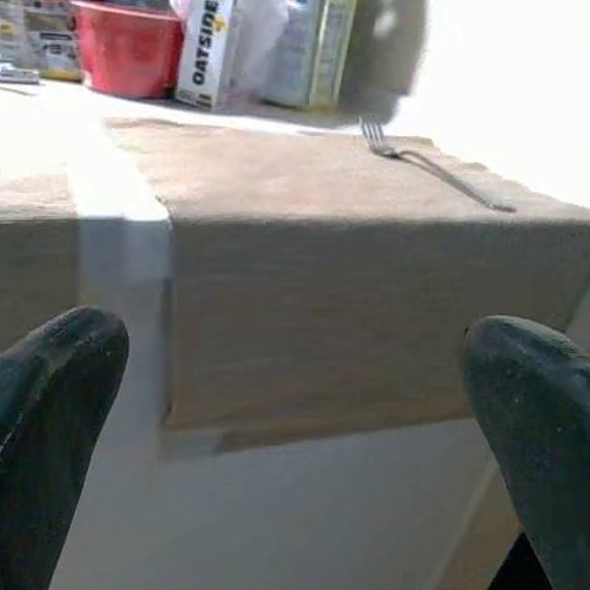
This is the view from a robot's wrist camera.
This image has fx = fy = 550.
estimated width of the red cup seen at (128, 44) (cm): 10.1
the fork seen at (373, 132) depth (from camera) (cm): 58.7
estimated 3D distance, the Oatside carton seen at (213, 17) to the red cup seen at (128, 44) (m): 0.090
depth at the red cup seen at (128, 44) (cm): 55.4
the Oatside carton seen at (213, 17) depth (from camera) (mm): 546
